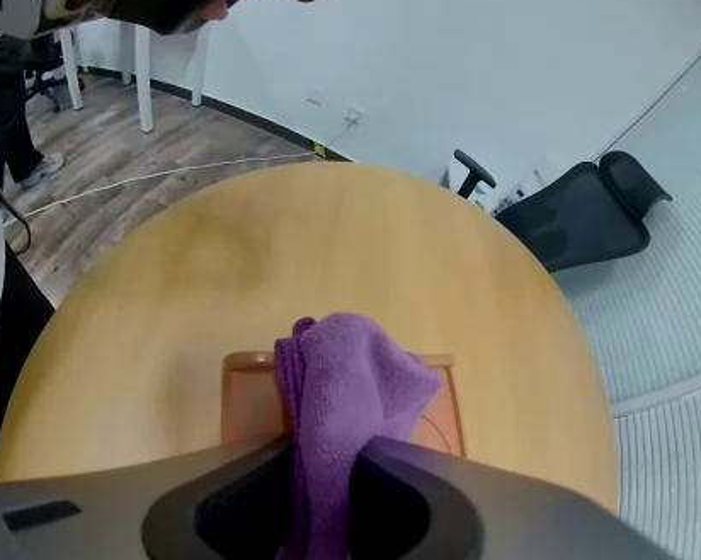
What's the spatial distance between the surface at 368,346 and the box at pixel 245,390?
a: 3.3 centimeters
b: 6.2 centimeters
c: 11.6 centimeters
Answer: b
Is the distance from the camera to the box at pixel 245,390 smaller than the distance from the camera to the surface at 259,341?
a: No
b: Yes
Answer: b
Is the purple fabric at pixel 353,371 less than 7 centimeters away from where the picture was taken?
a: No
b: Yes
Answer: a
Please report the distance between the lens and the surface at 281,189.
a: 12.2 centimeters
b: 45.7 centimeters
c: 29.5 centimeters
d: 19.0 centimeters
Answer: c
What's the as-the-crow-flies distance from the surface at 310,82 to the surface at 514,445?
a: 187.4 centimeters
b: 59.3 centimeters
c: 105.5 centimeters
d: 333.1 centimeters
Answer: a
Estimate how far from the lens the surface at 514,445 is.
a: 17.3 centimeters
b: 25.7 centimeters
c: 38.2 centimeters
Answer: b
